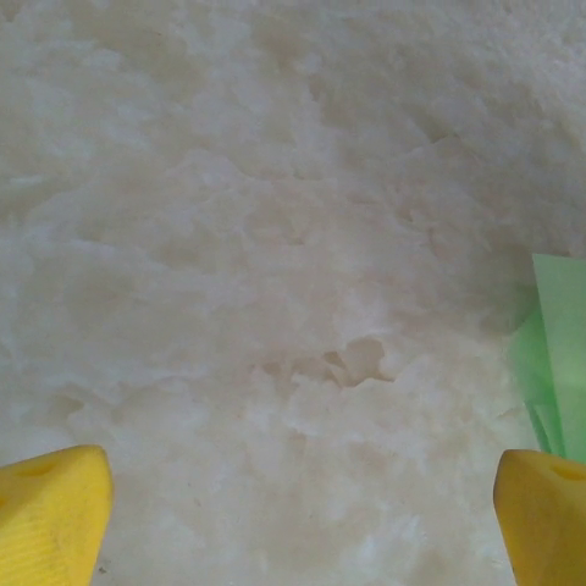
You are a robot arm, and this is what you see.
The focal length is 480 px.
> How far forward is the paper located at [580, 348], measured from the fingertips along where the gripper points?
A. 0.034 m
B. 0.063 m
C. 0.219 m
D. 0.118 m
C. 0.219 m
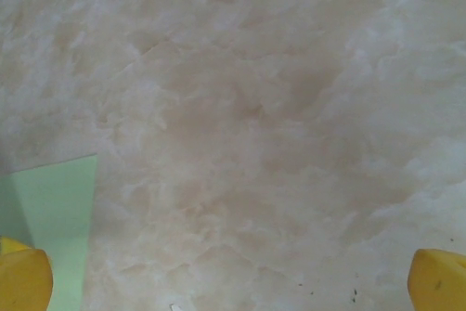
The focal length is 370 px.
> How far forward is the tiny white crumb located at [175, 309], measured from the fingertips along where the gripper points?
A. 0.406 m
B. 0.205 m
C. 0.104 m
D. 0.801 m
C. 0.104 m
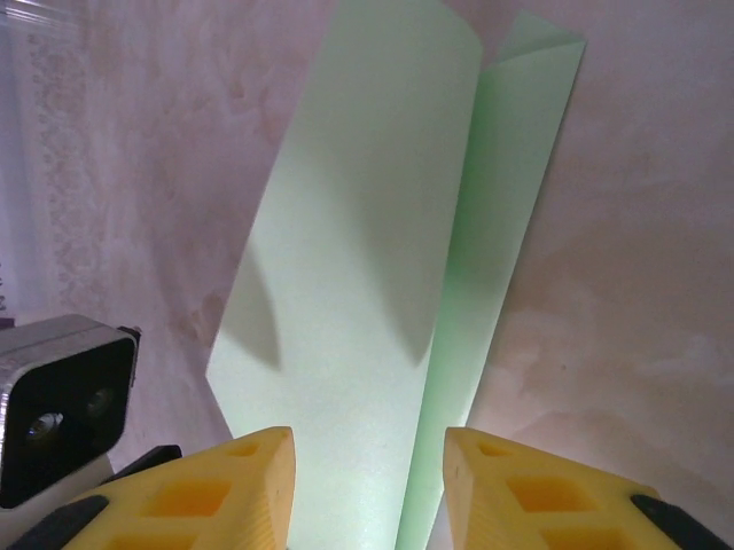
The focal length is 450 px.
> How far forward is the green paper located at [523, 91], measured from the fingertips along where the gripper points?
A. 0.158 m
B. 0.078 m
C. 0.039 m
C. 0.039 m
